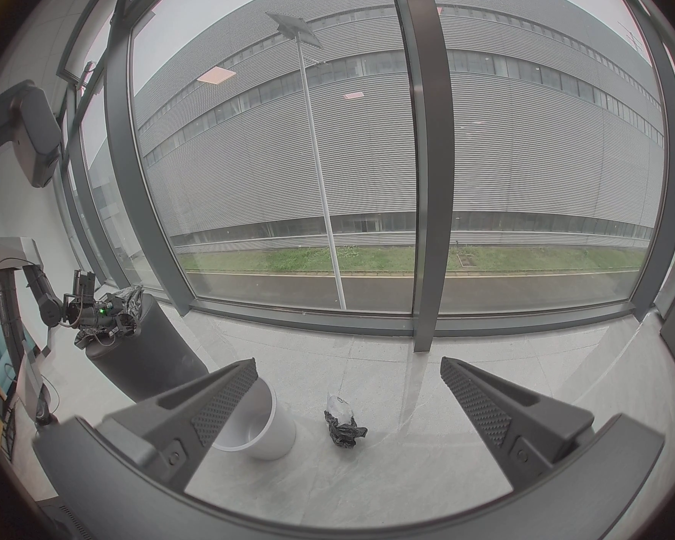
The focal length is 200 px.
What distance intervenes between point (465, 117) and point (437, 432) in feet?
3.12

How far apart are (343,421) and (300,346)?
0.41 meters

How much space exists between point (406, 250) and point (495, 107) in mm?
568

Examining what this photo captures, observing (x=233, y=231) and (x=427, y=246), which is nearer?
(x=427, y=246)

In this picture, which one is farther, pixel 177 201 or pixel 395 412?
pixel 177 201

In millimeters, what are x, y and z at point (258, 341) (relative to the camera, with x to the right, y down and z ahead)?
(-389, 351, 917)

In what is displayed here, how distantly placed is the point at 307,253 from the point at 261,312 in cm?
47.2

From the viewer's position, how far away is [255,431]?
54.0cm

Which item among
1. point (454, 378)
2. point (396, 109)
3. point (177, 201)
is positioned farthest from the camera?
point (177, 201)

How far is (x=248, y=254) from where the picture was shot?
889 mm

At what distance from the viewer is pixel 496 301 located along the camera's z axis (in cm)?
70.3

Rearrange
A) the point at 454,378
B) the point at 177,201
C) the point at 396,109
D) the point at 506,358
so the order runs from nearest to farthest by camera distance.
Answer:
the point at 454,378 < the point at 396,109 < the point at 506,358 < the point at 177,201

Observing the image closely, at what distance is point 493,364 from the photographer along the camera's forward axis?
590 mm

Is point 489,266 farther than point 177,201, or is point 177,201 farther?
point 177,201

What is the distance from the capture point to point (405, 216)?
62.5cm

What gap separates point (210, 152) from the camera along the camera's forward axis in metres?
0.66

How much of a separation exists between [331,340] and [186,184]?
1.01 metres

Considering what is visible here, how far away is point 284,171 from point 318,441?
902 mm

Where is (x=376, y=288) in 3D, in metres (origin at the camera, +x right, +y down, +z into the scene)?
(0.161, 0.078, 0.813)

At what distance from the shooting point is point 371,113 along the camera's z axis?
0.48 metres

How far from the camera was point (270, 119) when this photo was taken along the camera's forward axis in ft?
1.81

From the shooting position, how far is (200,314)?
115.4cm

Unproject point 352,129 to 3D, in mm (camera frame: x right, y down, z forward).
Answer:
(43, -425, 520)
